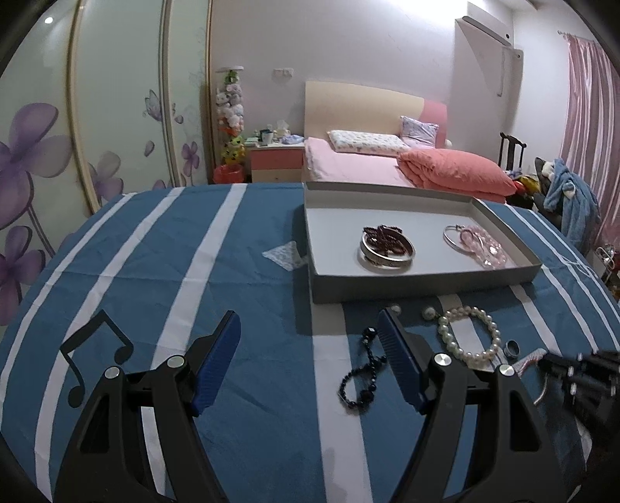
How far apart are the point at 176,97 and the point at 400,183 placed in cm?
152.4

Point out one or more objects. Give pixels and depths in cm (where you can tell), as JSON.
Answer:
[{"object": "shallow grey cardboard tray", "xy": [426, 288], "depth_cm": 20.1}, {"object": "plain grey ring", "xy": [512, 346]}, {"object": "blue cloth", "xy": [127, 271], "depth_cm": 21.9}]

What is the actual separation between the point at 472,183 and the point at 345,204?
3.781 ft

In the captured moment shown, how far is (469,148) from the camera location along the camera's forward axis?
2.147m

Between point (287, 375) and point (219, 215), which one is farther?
point (219, 215)

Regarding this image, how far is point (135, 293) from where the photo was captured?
0.196m

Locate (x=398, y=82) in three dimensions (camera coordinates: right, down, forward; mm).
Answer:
(853, -1609, 1750)

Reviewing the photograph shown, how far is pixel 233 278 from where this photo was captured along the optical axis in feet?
0.741

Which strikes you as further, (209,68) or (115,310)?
(209,68)

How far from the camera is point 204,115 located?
168.2 cm

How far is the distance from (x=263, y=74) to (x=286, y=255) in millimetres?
2131

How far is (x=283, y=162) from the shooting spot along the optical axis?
1854mm

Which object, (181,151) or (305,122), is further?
(305,122)

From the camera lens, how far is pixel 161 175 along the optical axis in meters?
1.174

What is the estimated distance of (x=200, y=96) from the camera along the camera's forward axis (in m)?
1.533

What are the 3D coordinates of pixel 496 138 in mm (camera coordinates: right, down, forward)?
(2342, -1412, 2052)

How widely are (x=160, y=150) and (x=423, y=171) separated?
5.014 feet

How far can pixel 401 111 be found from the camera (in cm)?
186.6
